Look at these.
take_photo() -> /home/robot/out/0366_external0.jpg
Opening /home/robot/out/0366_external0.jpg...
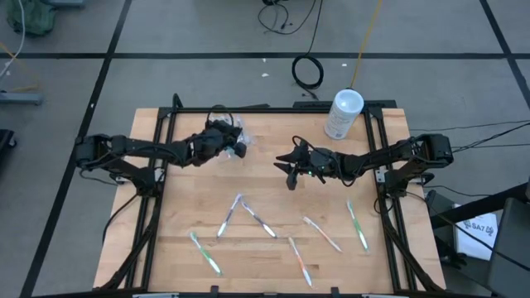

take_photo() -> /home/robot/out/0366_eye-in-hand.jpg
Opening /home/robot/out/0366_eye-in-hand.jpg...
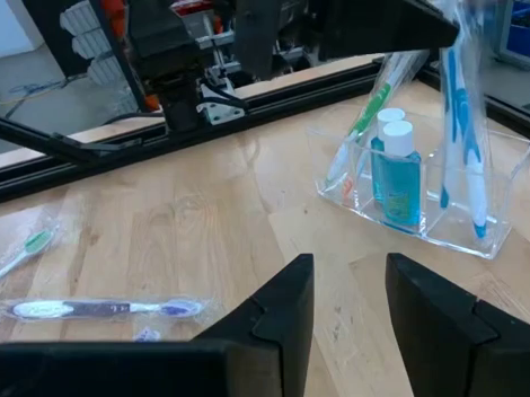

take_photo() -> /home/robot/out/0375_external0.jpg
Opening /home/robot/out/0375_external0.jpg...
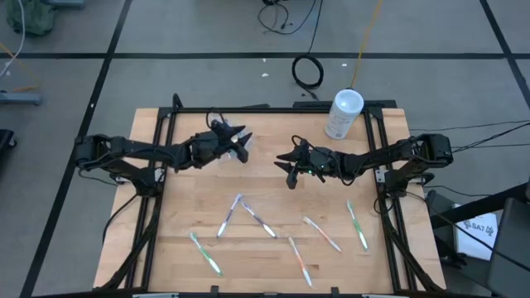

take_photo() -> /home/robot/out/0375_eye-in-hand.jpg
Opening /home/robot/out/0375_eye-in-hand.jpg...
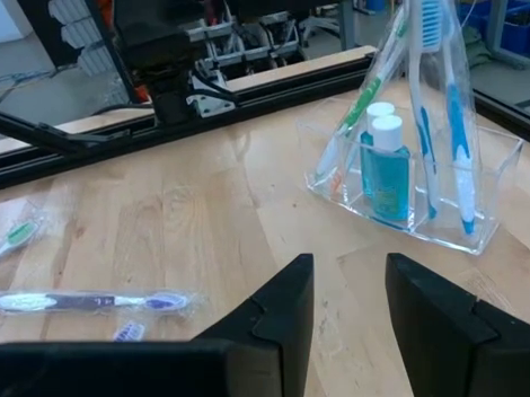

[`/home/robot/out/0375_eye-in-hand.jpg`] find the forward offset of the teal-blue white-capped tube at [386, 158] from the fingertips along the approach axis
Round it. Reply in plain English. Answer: The teal-blue white-capped tube at [386, 158] is 0.18 meters ahead.
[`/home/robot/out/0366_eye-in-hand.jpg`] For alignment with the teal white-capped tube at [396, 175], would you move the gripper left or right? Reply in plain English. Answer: Going by the photo, right.
